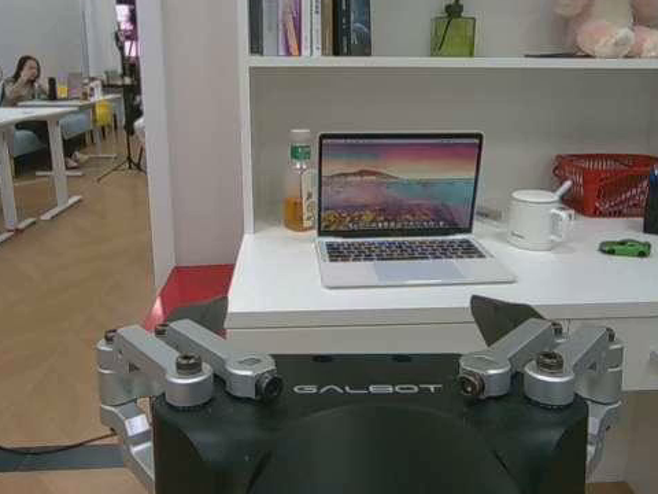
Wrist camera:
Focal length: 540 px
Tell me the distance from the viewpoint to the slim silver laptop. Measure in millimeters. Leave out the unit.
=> 998
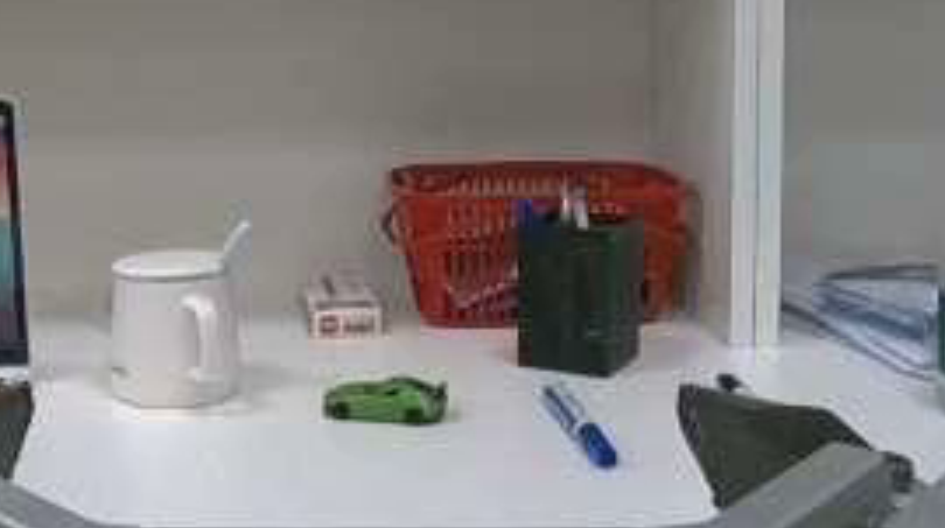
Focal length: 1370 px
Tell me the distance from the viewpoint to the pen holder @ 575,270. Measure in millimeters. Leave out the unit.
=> 998
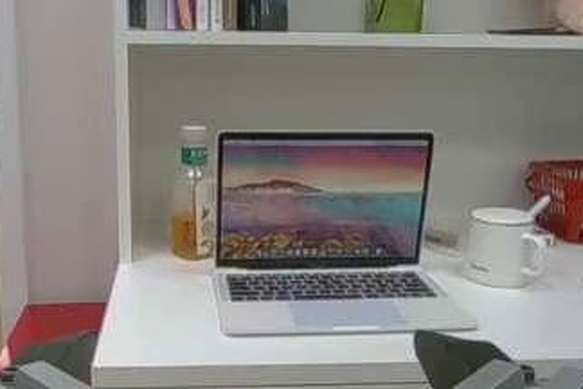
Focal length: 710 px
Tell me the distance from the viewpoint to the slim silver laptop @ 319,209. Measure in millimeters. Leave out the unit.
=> 997
